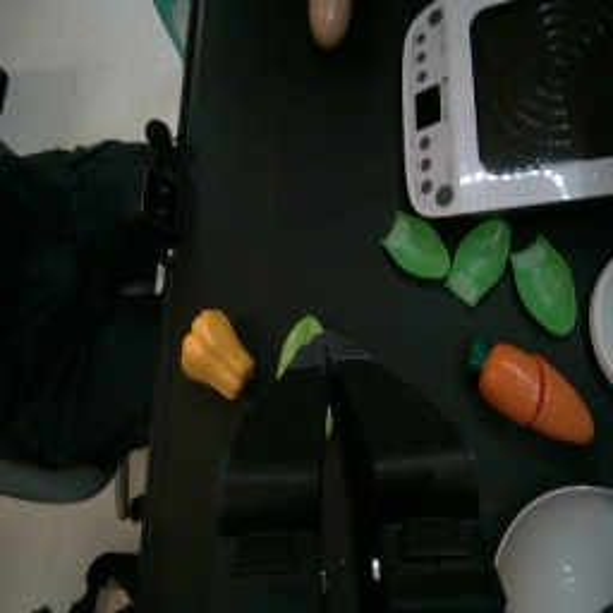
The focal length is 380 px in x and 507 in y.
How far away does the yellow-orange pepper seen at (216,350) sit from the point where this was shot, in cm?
32.1 cm
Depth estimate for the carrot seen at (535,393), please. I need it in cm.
23.8 cm
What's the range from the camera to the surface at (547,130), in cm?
27.9 cm
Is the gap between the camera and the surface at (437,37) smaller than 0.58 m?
yes
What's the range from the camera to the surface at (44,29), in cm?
172.2 cm
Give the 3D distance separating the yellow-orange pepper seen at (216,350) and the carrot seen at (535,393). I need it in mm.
238 mm
